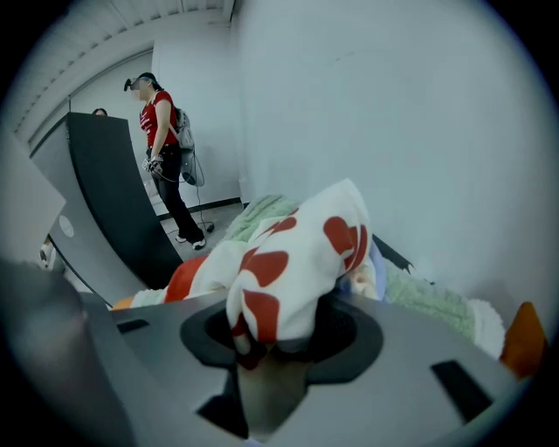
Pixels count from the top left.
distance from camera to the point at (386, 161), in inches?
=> 6.9
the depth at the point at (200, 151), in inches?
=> 48.8
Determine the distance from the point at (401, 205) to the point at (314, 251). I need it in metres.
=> 0.213
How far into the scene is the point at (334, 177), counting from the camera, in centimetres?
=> 30.2
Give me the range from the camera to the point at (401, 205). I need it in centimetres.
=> 17.1
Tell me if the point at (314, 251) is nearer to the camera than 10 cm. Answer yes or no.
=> yes
